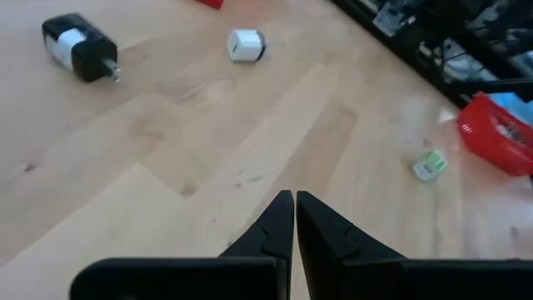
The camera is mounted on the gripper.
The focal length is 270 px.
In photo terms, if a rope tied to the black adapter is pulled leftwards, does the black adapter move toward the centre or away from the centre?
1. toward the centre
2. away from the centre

2

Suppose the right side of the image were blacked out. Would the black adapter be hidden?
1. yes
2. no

2

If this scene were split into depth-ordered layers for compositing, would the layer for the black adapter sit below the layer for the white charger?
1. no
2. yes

1

